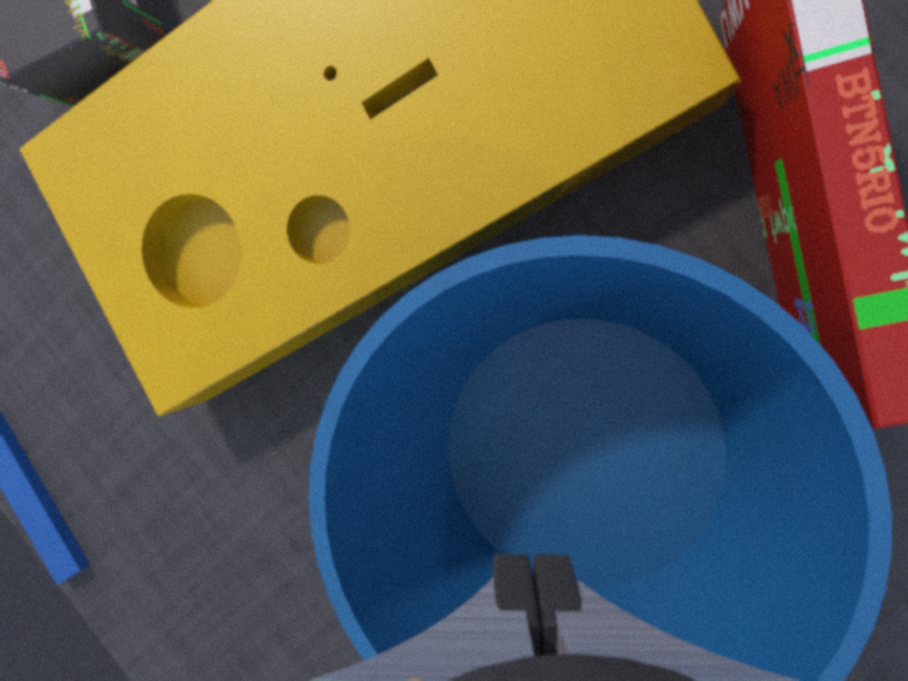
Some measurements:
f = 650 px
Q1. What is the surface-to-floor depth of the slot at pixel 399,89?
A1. 1.1 cm

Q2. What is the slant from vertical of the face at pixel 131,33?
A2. 0 degrees

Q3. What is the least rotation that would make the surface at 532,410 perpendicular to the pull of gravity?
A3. 0 degrees

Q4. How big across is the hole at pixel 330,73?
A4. 0.5 cm

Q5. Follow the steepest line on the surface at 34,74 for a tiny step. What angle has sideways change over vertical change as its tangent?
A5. 1 degree

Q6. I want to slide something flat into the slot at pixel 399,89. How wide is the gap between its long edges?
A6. 0.6 cm

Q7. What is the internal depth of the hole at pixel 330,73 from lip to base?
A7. 0.8 cm

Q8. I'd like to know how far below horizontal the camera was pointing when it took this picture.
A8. 76 degrees

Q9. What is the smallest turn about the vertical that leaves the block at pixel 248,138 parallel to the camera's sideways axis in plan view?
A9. 29 degrees

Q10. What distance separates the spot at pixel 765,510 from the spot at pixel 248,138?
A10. 20.1 cm

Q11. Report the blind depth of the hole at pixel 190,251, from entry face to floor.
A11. 1.1 cm

